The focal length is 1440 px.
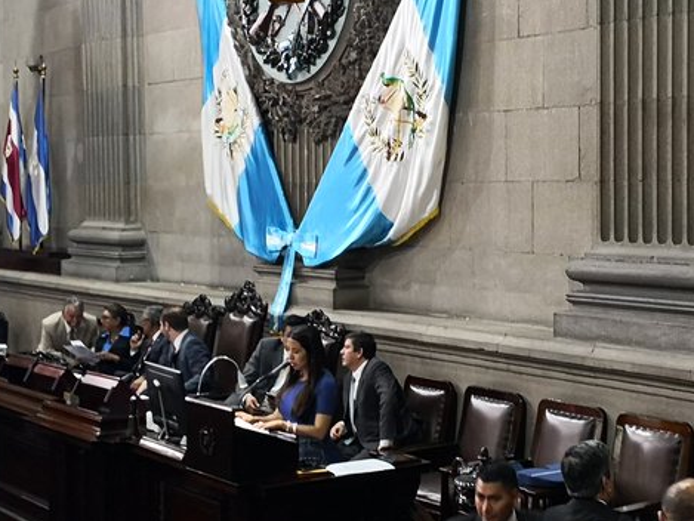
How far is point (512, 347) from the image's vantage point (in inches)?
317

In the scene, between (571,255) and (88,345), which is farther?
(88,345)

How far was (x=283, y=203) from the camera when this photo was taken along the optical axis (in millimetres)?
10685

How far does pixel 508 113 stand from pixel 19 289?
7.21m

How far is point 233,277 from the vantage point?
38.2 ft

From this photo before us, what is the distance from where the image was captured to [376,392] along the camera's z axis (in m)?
7.54

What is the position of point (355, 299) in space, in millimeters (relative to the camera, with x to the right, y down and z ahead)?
(63, 272, 10006)

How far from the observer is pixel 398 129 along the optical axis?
9.44 metres

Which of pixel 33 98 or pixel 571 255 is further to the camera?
pixel 33 98

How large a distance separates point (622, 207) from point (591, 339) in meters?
0.73

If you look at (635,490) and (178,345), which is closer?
(635,490)

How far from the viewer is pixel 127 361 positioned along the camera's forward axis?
1085cm

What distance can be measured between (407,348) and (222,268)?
3.16 meters

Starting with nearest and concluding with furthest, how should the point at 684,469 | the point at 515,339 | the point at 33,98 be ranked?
1. the point at 684,469
2. the point at 515,339
3. the point at 33,98

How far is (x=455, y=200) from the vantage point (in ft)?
30.2

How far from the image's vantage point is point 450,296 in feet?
30.5

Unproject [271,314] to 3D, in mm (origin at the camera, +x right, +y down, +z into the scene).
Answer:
(-541, 389, 10435)

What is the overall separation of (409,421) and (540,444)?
72 centimetres

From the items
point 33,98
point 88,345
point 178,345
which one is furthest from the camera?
point 33,98

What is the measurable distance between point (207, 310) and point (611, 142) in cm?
406

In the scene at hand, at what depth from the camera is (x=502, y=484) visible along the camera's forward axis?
4865 mm

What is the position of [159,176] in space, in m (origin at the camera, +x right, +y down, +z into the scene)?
(-1.65, -0.74, 12.80)

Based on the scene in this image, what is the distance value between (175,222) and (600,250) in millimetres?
5575
